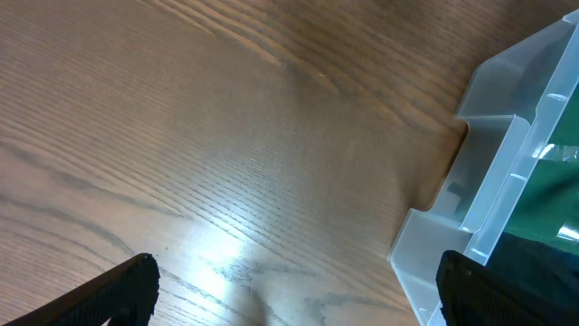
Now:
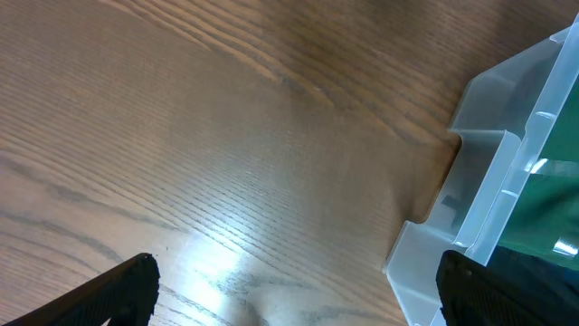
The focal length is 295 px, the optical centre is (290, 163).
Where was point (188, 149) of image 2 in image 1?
[192, 136]
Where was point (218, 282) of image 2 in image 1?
[222, 269]
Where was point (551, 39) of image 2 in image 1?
[564, 20]
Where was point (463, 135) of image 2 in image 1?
[470, 122]
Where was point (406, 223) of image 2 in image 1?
[411, 210]
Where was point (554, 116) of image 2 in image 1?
[565, 98]
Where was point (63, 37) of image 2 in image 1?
[65, 23]
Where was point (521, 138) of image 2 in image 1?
[530, 122]
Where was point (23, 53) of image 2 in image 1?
[25, 39]
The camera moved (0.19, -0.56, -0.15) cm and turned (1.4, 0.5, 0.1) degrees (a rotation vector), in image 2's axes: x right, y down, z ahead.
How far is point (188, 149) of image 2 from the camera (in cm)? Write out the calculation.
Same point in image 1: (192, 136)
Lens distortion: small
Corrected for the turn = (192, 136) rotated by (-1.4, -0.5, -0.1) degrees = (189, 143)
Disparity in y = 143 - 149 = -6 px, too small to triangulate
Estimated depth ~ 30.1 cm
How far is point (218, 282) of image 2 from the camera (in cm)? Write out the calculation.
Same point in image 1: (222, 269)
Lens distortion: small
Corrected for the turn = (222, 269) rotated by (-1.4, -0.5, -0.1) degrees = (219, 278)
Disparity in y = 278 - 282 = -4 px, too small to triangulate
Estimated depth ~ 31.2 cm
